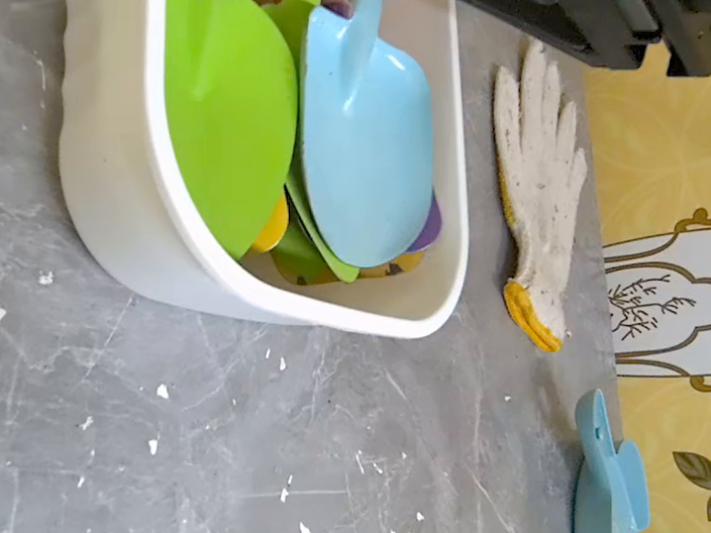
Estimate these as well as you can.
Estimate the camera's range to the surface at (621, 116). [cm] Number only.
74.3
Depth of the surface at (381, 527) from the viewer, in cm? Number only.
32.0
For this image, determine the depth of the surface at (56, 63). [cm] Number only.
21.1
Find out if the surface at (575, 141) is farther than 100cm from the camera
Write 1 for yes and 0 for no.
0
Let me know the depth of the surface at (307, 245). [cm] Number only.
24.5
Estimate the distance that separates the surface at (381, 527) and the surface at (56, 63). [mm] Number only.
235
